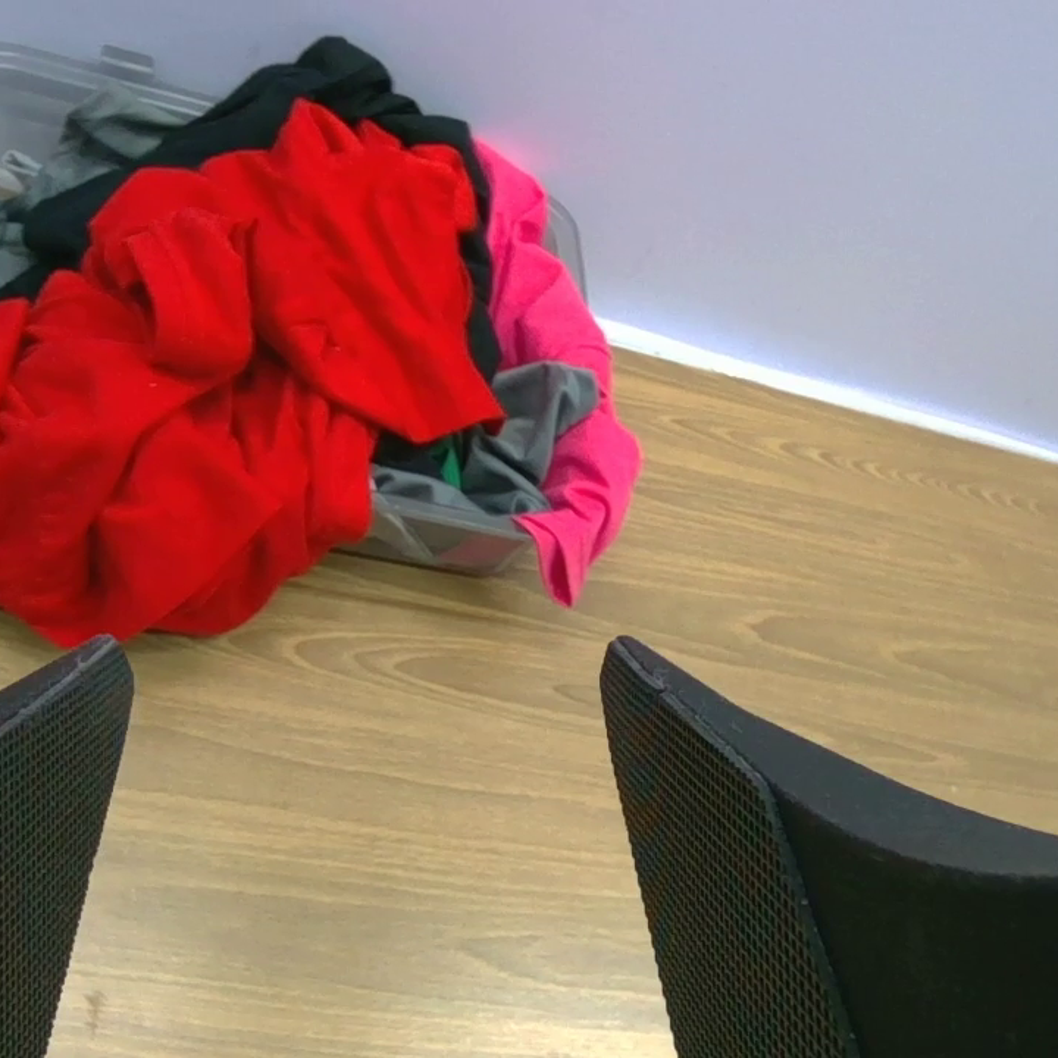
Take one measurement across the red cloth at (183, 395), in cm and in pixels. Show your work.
Real size ≈ 18.3 cm
Edges: (86, 257), (306, 570)
Size in pixels = √((306 - 86)² + (570 - 257)²) = 383 px
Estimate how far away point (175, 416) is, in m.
0.42
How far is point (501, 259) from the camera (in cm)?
63.4
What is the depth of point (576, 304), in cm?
58.9
